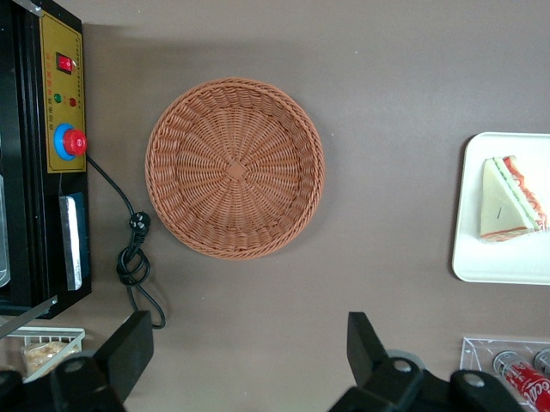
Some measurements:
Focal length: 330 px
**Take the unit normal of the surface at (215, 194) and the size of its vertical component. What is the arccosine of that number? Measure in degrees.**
3

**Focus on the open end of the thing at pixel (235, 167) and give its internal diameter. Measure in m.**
0.27

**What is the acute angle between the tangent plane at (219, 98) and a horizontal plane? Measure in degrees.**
57

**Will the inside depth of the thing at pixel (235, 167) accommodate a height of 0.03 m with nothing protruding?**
yes

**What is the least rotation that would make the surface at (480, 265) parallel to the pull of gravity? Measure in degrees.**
89

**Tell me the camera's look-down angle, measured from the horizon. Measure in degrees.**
82

